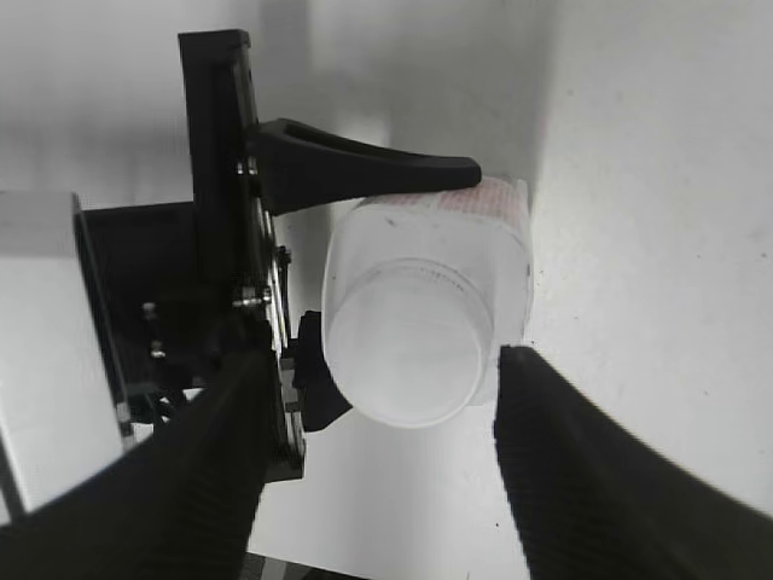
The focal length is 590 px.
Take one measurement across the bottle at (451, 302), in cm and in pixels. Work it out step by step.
True span ≈ 5.5 cm
Endpoints: (323, 307), (530, 299)
Span in the image = √((530 − 323)² + (307 − 299)²) = 207 px
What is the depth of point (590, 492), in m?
0.073
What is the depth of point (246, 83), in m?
0.190
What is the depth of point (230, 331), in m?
0.171
